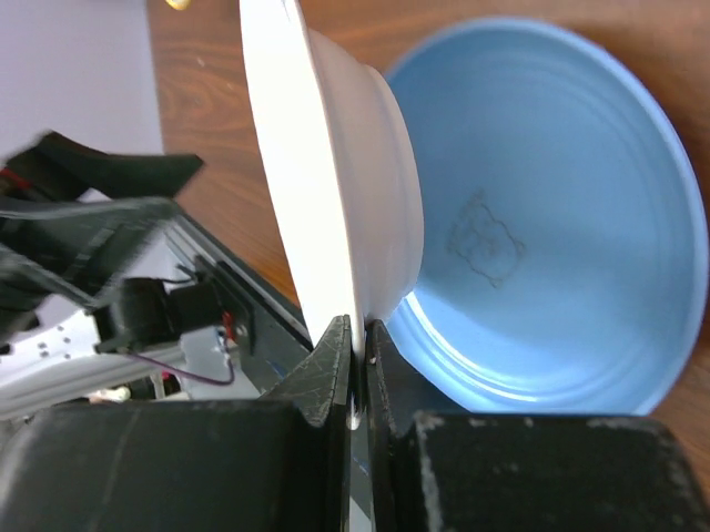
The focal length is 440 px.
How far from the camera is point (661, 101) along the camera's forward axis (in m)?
0.153

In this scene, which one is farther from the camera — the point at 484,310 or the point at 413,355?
the point at 413,355

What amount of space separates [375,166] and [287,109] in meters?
0.097

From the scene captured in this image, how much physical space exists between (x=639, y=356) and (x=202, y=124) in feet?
1.735

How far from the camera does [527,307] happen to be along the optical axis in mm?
215

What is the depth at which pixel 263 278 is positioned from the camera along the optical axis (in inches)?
19.16

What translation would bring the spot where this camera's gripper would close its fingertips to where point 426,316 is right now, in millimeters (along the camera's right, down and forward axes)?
(40, 9, 123)

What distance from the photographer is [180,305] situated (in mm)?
543

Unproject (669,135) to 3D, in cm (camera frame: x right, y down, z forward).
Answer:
(9.4, -4.2, 13.3)

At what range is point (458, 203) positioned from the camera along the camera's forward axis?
0.777 ft

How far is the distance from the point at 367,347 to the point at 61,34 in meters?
0.741

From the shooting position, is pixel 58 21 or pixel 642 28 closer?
pixel 642 28

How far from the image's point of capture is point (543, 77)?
185 mm

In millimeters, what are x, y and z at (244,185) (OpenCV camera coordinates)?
(-129, -95, 472)

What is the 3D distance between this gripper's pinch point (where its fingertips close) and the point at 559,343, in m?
0.110

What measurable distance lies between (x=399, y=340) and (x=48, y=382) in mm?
693

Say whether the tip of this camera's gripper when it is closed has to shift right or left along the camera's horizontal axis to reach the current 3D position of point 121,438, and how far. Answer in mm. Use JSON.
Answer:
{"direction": "left", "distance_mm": 17}

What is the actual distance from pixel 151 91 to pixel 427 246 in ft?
2.089

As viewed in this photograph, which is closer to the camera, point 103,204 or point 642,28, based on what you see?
point 642,28

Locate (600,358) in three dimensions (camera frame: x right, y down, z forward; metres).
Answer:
(0.103, 0.037, 0.188)

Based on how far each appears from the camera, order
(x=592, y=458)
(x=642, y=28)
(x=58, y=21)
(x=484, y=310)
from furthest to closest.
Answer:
(x=58, y=21), (x=484, y=310), (x=642, y=28), (x=592, y=458)

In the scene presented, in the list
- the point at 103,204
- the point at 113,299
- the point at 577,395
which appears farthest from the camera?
the point at 113,299

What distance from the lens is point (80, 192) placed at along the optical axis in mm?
333

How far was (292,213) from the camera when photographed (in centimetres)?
23.8

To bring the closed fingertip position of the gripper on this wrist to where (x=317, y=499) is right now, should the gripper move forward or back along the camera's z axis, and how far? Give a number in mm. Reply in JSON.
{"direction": "back", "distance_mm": 93}

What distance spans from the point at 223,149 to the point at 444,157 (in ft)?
1.129

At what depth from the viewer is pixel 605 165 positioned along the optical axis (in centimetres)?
17.3
